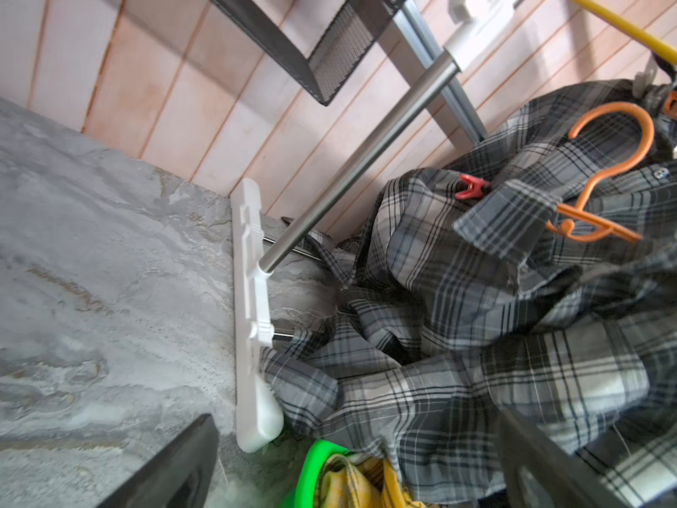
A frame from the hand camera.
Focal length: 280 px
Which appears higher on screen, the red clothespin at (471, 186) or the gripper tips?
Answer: In the shot, the red clothespin at (471, 186) appears higher than the gripper tips.
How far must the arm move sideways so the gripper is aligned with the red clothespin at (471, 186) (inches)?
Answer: Maybe 5.4 in to the right.
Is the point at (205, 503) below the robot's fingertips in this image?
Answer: Yes.
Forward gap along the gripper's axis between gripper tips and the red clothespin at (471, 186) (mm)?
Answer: 282 mm more.
